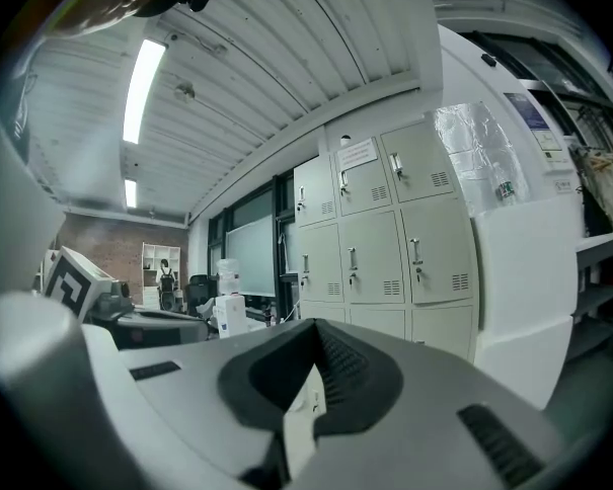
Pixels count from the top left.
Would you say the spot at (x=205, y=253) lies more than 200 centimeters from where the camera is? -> yes
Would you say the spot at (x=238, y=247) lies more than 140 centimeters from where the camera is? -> yes
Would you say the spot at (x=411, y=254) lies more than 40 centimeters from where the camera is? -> yes
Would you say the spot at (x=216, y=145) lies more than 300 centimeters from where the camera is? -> no
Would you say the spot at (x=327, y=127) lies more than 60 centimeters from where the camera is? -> yes
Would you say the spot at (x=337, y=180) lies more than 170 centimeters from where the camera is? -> no
